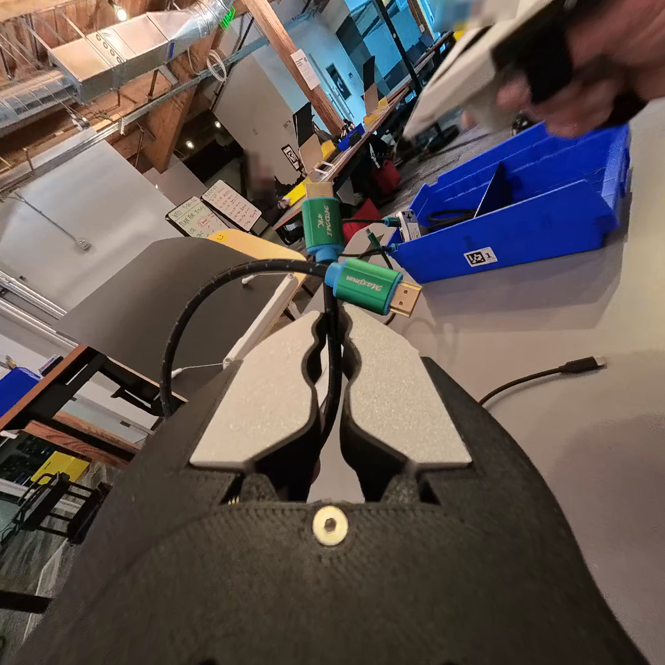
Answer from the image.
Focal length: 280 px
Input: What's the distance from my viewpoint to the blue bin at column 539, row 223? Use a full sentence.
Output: The distance from the camera to the blue bin at column 539, row 223 is 0.34 m.
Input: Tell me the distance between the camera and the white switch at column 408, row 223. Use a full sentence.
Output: The white switch at column 408, row 223 has a depth from the camera of 0.52 m.
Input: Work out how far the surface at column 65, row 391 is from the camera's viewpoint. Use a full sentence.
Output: The camera sees the surface at column 65, row 391 at a depth of 1.30 m.
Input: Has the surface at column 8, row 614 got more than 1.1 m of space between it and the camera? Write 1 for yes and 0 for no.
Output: 1
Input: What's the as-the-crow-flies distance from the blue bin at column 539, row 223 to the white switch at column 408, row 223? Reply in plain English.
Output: Straight-line distance, the blue bin at column 539, row 223 to the white switch at column 408, row 223: 0.22 m.
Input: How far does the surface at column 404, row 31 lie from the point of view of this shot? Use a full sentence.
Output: From the viewpoint of this photo, the surface at column 404, row 31 is 4.94 m away.
